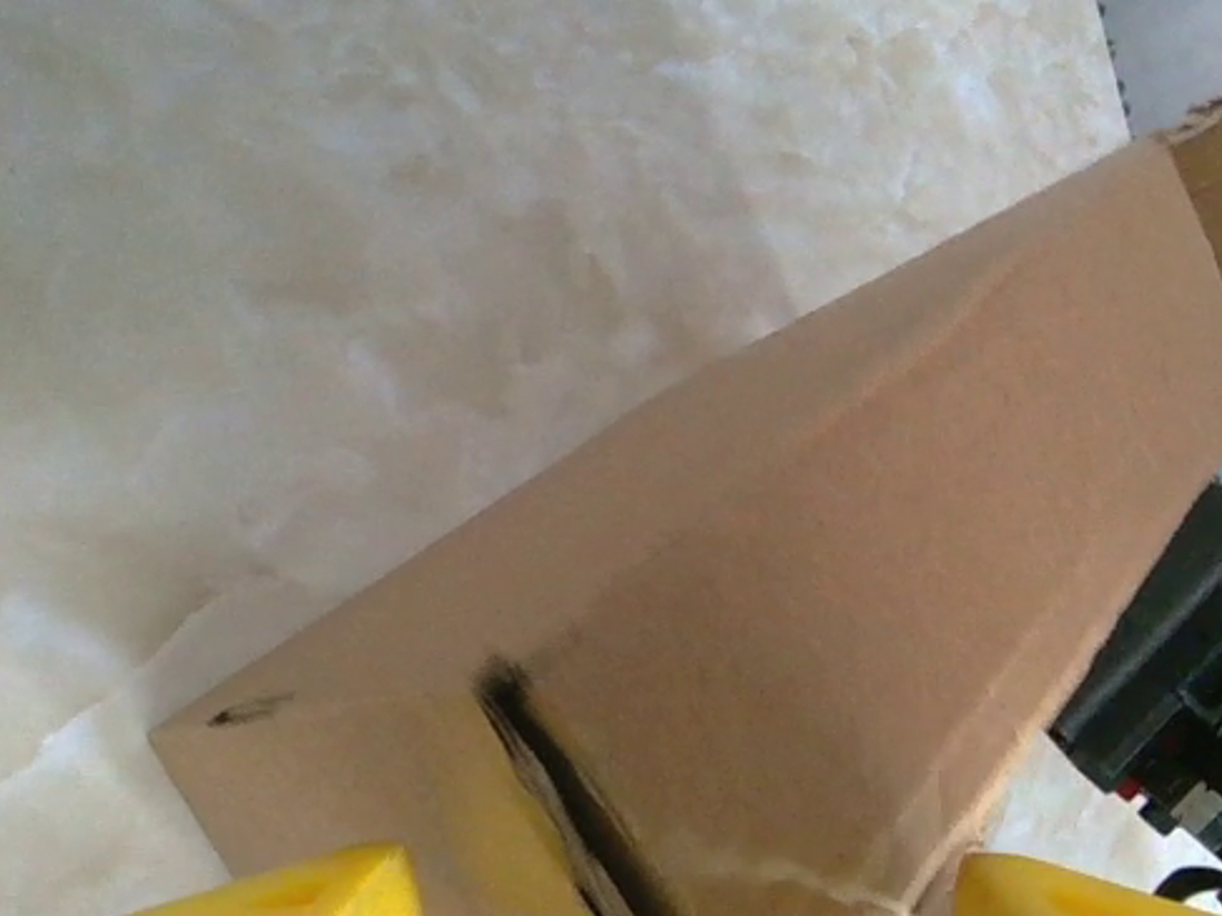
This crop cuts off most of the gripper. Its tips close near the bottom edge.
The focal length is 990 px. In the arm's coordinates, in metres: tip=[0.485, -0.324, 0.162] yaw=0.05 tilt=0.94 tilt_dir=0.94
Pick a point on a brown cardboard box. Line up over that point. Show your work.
Brown cardboard box: pixel (791, 611)
Going straight down, the gripper lands at: (686, 898)
Gap right in the picture ≈ 0.003 m
Gap up in the picture ≈ 0.027 m
Picture right, in the arm's axes = (cos(yaw), sin(yaw)) = (cos(0.05), sin(0.05)) = (0.999, 0.050)
Picture up, in the arm's axes = (-sin(yaw), cos(yaw)) = (-0.050, 0.999)
Move = gap right × picture right + gap up × picture up = 0.003 × (0.999, 0.050) + 0.027 × (-0.050, 0.999) = (0.002, 0.027) m
New position = tip + move = (0.485, -0.324) + (0.002, 0.027) = (0.487, -0.297) m
Length of the move = √(0.002² + 0.027²) = 0.027 m
Lined up already (within 0.02 m)? 0.027 ≥ 0.02, so no
